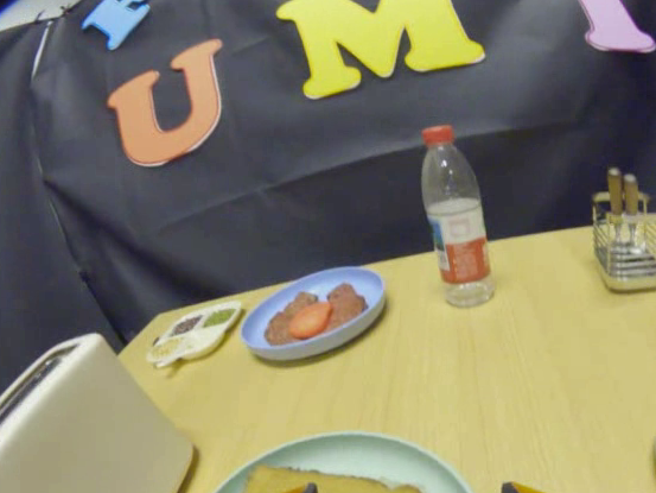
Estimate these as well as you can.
> What's the spatial distance between the point at (503, 475) and the small divided dish located at (196, 333)?
Around 0.538 meters
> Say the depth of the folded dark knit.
There isn't a folded dark knit in this view.
> Say the depth of the point at (647, 351).
Around 0.239 meters
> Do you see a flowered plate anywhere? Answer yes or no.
No
